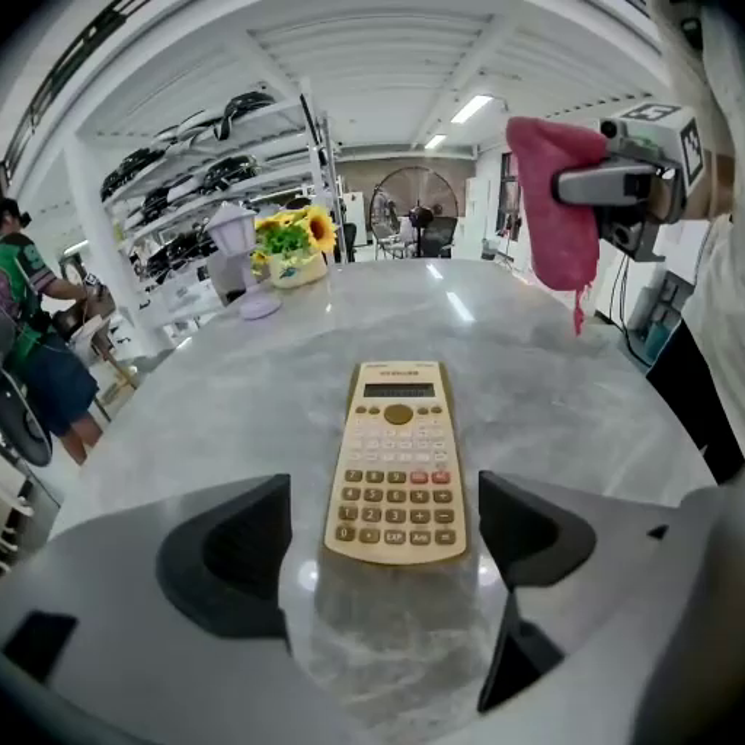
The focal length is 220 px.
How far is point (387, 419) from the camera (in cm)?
15.0
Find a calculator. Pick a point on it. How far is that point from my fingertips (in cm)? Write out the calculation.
Where the fingertips would meet: at (398, 471), depth ≈ 11.0 cm
Calculator: at (400, 463), depth ≈ 12.6 cm
Ahead = object depth - fingertip depth = 12.6 - 11.0 = 1.6 cm
Right of the fingertips ≈ 0.3 cm
Down from the fingertips ≈ 0.3 cm
Straight-line distance = √(ahead² + right² + down²) = √(1.6² + 0.3² + 0.3²) = 1.7 cm
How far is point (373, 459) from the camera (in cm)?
12.8
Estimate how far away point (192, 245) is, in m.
1.265
